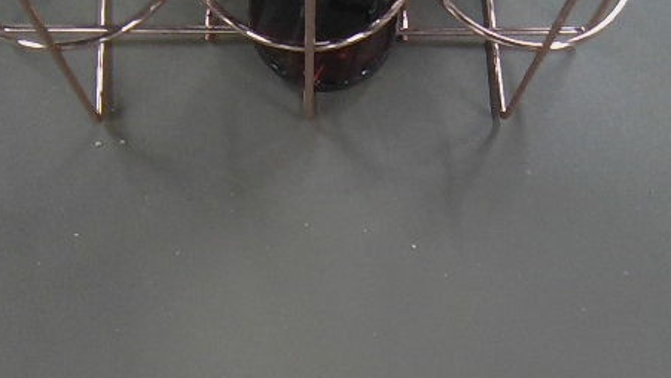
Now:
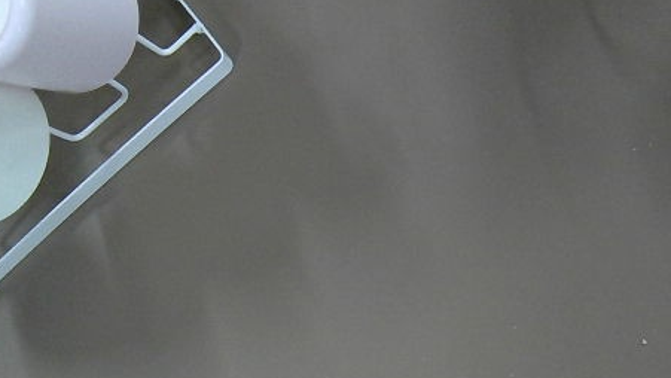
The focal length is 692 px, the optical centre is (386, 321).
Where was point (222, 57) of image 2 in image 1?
out of view
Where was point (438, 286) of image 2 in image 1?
out of view
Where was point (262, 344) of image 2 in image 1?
out of view
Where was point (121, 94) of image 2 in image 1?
out of view
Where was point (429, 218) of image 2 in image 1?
out of view
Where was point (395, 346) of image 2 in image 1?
out of view
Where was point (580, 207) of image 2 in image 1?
out of view
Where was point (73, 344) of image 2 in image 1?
out of view
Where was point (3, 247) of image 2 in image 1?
out of view
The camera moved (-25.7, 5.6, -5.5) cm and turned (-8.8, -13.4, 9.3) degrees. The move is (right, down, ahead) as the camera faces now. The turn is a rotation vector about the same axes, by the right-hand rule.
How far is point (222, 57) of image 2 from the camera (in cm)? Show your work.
Same point in image 1: out of view, so can't triangulate
Estimated depth ≈ 38.6 cm
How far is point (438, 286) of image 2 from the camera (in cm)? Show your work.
Same point in image 1: out of view, so can't triangulate
Estimated depth ≈ 37.5 cm
